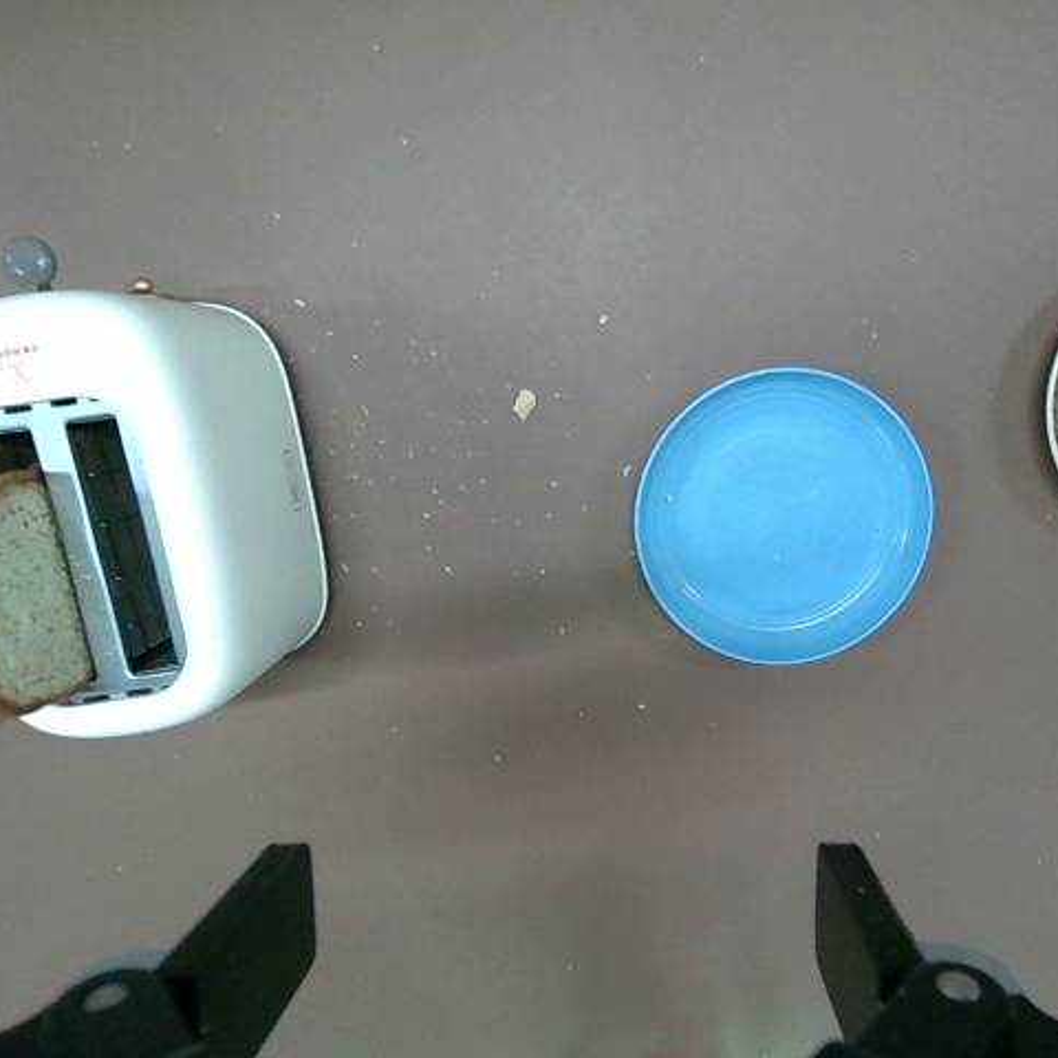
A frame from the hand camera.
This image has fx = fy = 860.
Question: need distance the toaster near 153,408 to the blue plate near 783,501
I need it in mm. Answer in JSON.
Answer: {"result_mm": 377}

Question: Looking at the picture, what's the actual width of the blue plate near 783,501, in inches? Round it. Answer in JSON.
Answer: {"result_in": 8}

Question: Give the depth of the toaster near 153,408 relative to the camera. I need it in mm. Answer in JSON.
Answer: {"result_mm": 404}

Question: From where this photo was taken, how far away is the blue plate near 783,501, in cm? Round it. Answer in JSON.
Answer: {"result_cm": 58}

